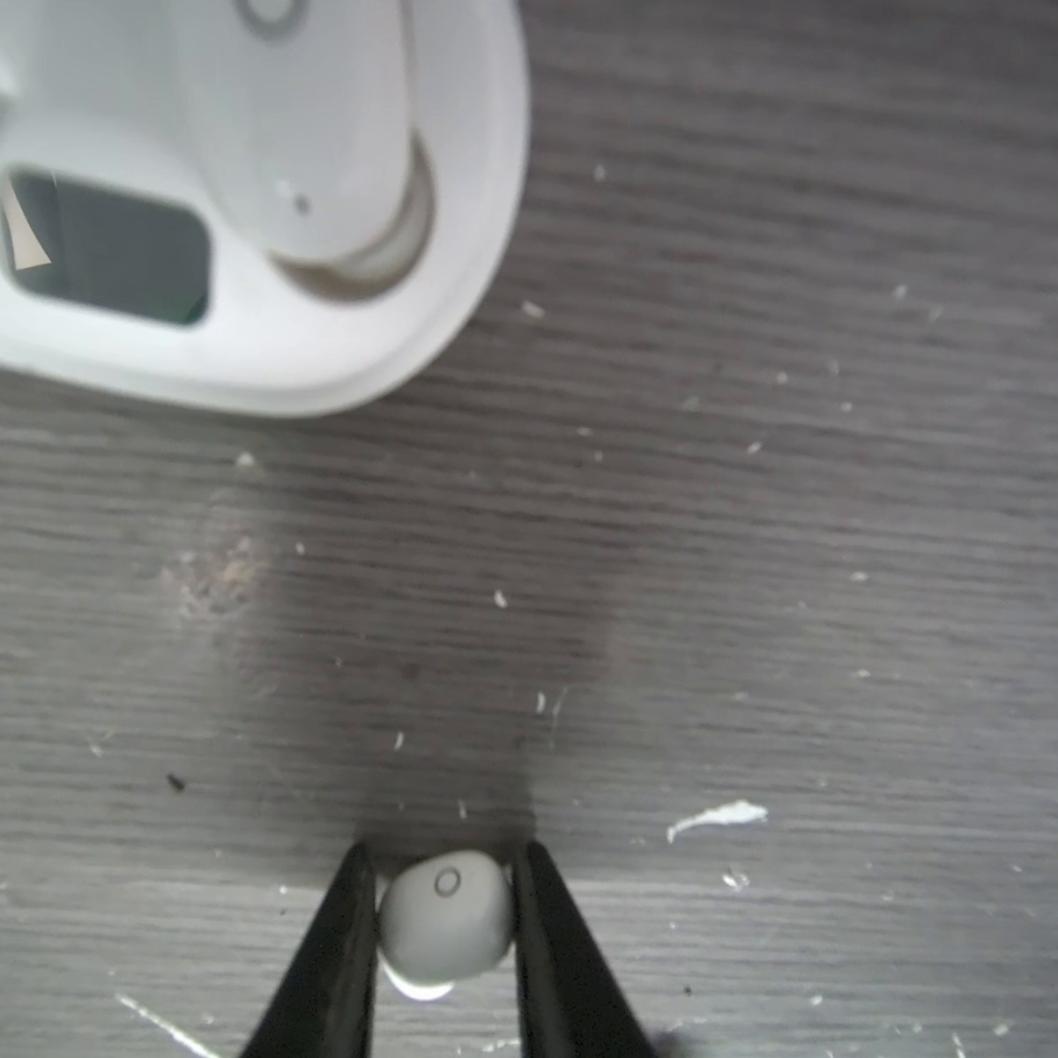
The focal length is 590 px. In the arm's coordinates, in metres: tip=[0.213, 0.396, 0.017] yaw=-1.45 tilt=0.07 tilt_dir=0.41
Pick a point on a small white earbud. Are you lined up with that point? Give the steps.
Small white earbud: at (445, 915)
Going straight down, the gripper lands at: (441, 874)
Error right in the picture ≈ 0.001 m
Error up in the picture ≈ -0.001 m
Picture right, in the arm's axes = (cos(yaw), sin(yaw)) = (cos(-1.45), sin(-1.45)) = (0.121, -0.993)
Picture up, in the arm's axes = (-sin(yaw), cos(yaw)) = (0.993, 0.121)
Move = error right × picture right + error up × picture up = 0.001 × (0.121, -0.993) + (-0.001) × (0.993, 0.121) = (-0.001, -0.001) m
New position = tip + move = (0.213, 0.396) + (-0.001, -0.001) = (0.212, 0.395) m
Length of the move = √((-0.001)² + (-0.001)²) = 0.001 m
Lined up (within 0.02 m)? 0.001 < 0.02, so yes
